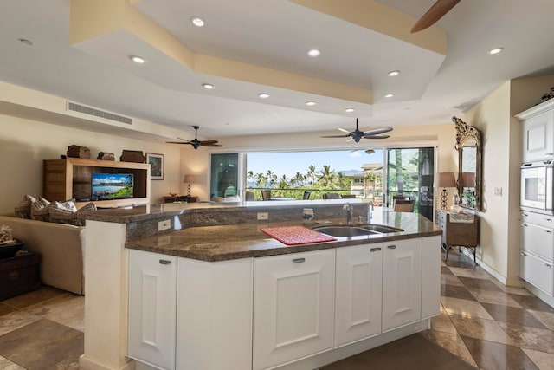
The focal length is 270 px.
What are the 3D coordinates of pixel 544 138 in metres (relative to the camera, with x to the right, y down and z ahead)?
(2.82, -0.49, 2.84)

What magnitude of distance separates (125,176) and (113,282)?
547 cm

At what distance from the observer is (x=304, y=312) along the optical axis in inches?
66.1

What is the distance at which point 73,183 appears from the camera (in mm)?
5621

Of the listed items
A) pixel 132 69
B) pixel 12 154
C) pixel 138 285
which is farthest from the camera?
pixel 12 154

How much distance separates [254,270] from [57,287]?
2.92 meters

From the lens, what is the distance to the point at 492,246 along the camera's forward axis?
146 inches

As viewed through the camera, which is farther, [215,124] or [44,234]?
[215,124]

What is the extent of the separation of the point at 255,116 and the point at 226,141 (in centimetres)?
267

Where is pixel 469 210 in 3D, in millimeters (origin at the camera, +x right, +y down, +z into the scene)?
(3173, 414, 4434)

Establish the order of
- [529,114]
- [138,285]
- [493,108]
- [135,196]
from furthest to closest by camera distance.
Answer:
1. [135,196]
2. [493,108]
3. [529,114]
4. [138,285]

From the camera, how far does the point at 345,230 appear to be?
2453mm

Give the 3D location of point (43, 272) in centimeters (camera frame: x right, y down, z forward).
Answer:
(-274, 103, 316)

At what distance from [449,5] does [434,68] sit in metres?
1.39

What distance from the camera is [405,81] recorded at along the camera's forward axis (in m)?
2.86

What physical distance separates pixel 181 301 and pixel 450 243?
4.19m

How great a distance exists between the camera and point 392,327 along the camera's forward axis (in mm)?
2008

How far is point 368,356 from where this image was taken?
6.41ft

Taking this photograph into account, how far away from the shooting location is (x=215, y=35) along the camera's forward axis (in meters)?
2.12

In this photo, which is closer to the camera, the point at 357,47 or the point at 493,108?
the point at 357,47

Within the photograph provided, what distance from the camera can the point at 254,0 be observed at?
5.43ft

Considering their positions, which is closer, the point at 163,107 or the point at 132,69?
the point at 132,69

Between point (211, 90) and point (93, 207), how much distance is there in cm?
213
